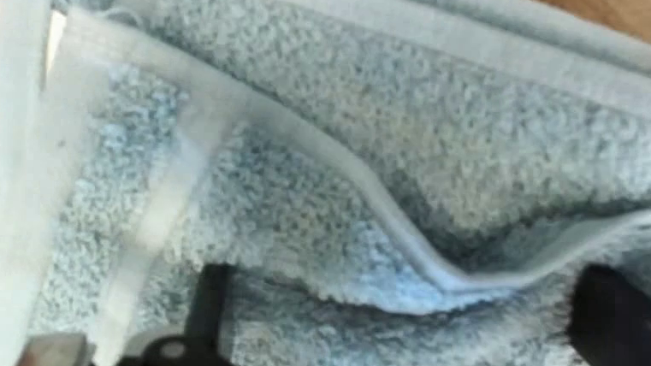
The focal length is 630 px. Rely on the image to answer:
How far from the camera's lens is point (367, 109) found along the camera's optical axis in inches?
5.38

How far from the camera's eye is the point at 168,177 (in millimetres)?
140

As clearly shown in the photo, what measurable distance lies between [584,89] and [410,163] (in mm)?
38

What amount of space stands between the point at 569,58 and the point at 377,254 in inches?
2.22

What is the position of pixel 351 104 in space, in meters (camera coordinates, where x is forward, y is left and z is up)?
(0.137, -0.005, 0.017)

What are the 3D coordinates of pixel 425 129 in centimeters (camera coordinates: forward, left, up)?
(13.7, -2.1, 1.1)

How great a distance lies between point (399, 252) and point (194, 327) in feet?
0.16

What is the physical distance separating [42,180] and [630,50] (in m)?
0.13

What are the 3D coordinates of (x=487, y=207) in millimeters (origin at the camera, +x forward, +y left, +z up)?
(143, -36, -6)

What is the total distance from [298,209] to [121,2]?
0.189 feet

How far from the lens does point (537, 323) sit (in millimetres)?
150

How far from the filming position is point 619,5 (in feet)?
0.43

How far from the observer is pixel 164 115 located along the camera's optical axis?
0.442 feet

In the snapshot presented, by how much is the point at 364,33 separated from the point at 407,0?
10 millimetres

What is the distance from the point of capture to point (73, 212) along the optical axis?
144 millimetres

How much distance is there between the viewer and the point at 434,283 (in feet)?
0.46

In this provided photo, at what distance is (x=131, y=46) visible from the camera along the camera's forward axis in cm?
13.1

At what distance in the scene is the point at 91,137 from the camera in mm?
137
